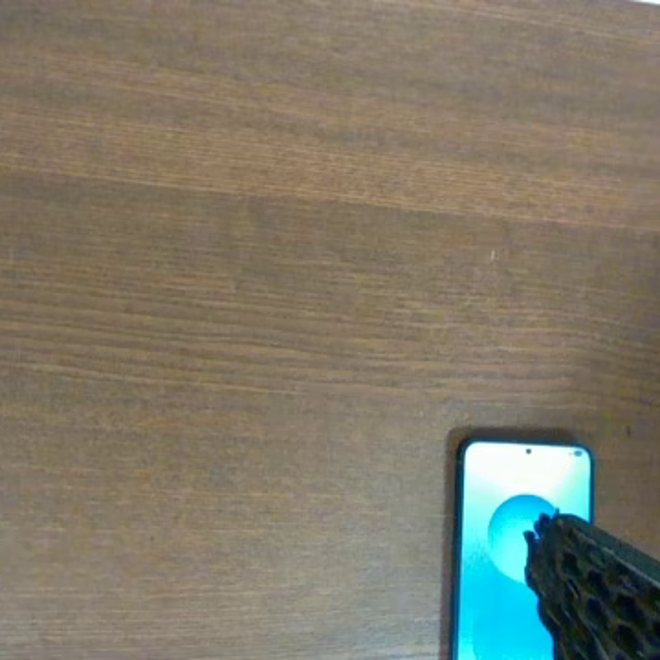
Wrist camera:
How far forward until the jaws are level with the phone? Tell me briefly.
184 millimeters in the pointing direction.
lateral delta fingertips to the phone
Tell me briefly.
Should be 137 millimeters right.
